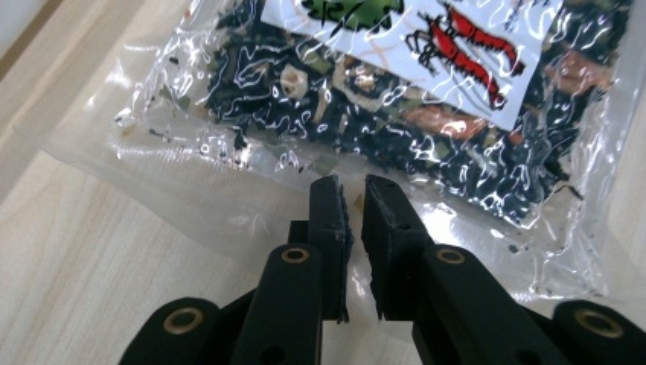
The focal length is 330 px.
The direct distance between pixel (x=322, y=134) and the packet at (x=380, y=98) works out to 24 mm.
The scene depth at the packet at (x=380, y=98) is 116 mm.
The z-distance from the camera to pixel (x=163, y=239) is 118 mm.
The range from the camera to pixel (x=322, y=134) is 117 mm.
